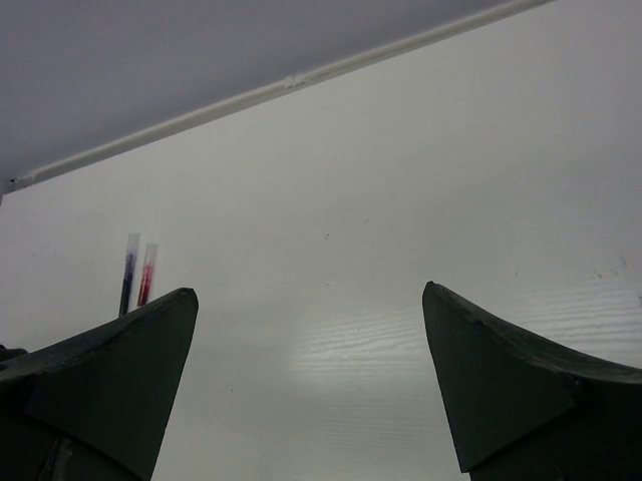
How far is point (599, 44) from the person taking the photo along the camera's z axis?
1.141 ft

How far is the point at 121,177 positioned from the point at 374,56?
39.5 centimetres

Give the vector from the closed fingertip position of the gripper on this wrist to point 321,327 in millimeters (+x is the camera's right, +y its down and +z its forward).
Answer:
(4, 63, 243)

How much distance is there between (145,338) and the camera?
0.108 m

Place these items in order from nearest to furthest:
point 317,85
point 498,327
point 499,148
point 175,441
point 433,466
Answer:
point 498,327 < point 433,466 < point 499,148 < point 175,441 < point 317,85

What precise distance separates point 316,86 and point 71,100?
0.329m

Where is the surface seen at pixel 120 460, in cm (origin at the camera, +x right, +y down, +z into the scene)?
(-4.9, 5.2, 9.4)

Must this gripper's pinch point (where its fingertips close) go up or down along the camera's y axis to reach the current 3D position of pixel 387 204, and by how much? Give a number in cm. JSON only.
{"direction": "up", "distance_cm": 5.8}

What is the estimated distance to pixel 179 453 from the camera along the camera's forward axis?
42.3cm

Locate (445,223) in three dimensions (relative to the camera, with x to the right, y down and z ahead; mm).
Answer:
(113, -18, 365)

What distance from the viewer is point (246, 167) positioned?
485 millimetres

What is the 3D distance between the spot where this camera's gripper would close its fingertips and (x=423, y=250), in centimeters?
24.1

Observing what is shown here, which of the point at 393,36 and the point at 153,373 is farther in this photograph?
the point at 393,36

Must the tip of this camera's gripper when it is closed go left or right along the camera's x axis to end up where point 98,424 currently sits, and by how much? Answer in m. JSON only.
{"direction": "left", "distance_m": 0.044}

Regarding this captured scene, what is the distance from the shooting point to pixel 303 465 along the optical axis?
36.4 cm

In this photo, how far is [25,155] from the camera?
0.639m

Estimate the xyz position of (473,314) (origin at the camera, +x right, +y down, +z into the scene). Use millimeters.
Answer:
(42, 20, 109)

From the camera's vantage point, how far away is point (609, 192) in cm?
31.6

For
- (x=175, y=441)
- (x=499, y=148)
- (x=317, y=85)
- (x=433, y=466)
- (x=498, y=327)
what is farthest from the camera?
(x=317, y=85)

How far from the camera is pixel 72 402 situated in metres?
0.077

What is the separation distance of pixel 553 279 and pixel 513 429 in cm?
27.9

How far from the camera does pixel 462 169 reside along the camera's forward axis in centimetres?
37.2

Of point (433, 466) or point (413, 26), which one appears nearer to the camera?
point (433, 466)

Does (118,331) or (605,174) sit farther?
(605,174)

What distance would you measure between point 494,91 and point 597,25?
0.328 ft

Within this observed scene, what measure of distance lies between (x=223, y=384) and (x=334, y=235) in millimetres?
198

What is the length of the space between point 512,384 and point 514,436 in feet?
0.035
